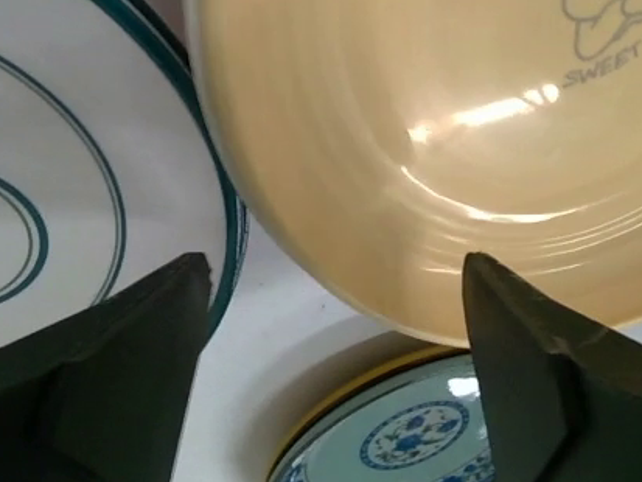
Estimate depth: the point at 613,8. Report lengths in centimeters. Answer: Roughly 14.3 cm from the viewpoint.
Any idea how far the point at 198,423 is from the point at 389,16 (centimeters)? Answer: My estimate is 18.0 cm.
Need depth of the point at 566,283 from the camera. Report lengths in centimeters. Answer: Maybe 18.4 cm.
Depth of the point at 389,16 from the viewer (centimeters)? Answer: It's 13.0 cm away.
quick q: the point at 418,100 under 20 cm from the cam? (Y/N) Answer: Y
